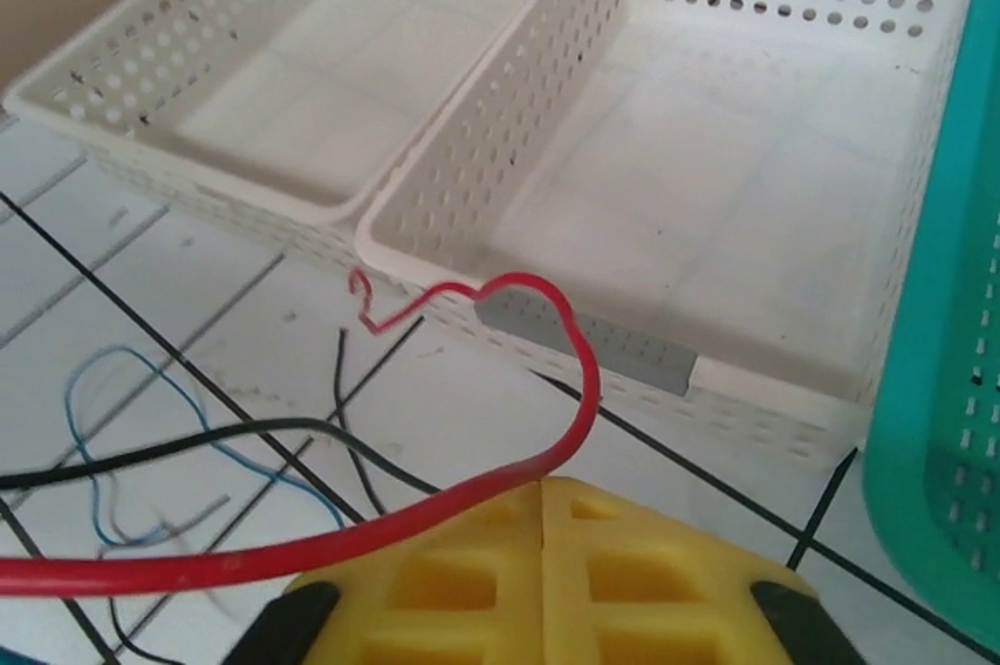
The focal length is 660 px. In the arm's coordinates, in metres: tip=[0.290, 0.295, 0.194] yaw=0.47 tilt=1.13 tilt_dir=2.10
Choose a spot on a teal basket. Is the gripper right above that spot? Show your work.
Teal basket: pixel (962, 459)
Going straight down, the gripper lands: below the picture
Gap right in the picture ≈ 0.144 m
Gap up in the picture ≈ 0.068 m
Picture right, in the arm's axes = (cos(yaw), sin(yaw)) = (cos(0.47), sin(0.47)) = (0.892, 0.453)
Picture up, in the arm's axes = (-sin(yaw), cos(yaw)) = (-0.453, 0.892)
Move = gap right × picture right + gap up × picture up = 0.144 × (0.892, 0.453) + 0.068 × (-0.453, 0.892) = (0.098, 0.126) m
New position = tip + move = (0.290, 0.295) + (0.098, 0.126) = (0.388, 0.421) m
Length of the move = √(0.098² + 0.126²) = 0.160 m
Lined up (within 0.02 m)? 0.160 ≥ 0.02, so no
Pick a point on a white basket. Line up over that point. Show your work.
White basket: pixel (692, 136)
Going straight down, the gripper lands: below the picture
Gap right in the picture ≈ 0.070 m
Gap up in the picture ≈ 0.263 m
Picture right, in the arm's axes = (cos(yaw), sin(yaw)) = (cos(0.47), sin(0.47)) = (0.892, 0.453)
Picture up, in the arm's axes = (-sin(yaw), cos(yaw)) = (-0.453, 0.892)
Move = gap right × picture right + gap up × picture up = 0.070 × (0.892, 0.453) + 0.263 × (-0.453, 0.892) = (-0.057, 0.266) m
New position = tip + move = (0.290, 0.295) + (-0.057, 0.266) = (0.233, 0.561) m
Length of the move = √((-0.057)² + 0.266²) = 0.272 m
Lined up before moving (within 0.02 m)? 0.272 ≥ 0.02, so no
